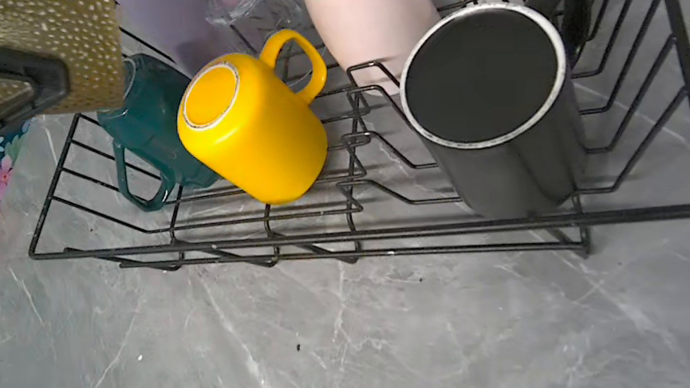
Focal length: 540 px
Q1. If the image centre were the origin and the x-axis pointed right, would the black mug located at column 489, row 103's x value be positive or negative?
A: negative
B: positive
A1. B

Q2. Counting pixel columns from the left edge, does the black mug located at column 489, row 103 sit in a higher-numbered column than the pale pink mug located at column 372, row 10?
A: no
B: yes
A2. B

